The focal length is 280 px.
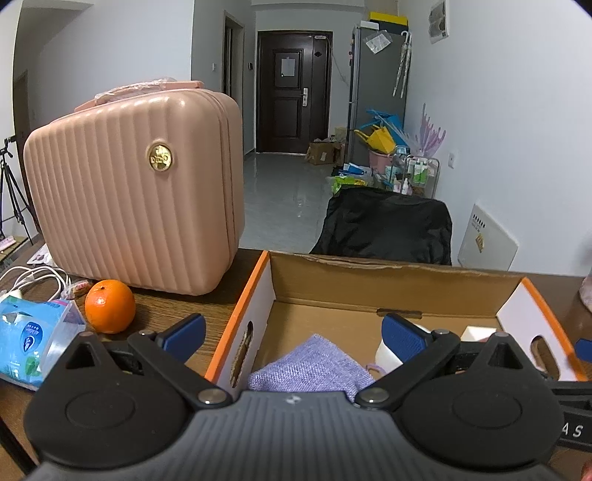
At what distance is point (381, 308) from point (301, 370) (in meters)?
0.152

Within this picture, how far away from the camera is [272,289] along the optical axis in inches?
12.55

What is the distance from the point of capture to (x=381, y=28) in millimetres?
2018

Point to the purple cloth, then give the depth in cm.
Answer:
[315, 366], 20.4 cm

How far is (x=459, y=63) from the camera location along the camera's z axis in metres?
1.188

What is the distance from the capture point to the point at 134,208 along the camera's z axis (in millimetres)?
253

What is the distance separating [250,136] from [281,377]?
14.593 feet

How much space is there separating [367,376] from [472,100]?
5.200ft

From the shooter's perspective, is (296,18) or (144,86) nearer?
(144,86)

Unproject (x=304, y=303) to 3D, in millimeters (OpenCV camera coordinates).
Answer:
(12, 66, 324)

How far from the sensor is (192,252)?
276mm

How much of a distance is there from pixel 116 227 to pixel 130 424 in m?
0.287

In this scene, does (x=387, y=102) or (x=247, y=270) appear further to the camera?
(x=387, y=102)

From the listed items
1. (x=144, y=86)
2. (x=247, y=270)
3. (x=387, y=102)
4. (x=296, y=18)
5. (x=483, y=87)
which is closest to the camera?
(x=144, y=86)

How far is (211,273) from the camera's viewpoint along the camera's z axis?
299 millimetres

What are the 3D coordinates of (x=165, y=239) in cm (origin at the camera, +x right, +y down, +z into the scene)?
(-13.6, -0.8, 27.1)

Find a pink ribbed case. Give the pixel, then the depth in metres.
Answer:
[137,192], 0.244 metres

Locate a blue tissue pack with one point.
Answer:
(33,340)

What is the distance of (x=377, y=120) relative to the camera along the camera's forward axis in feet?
7.642

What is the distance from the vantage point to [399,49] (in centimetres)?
205.4
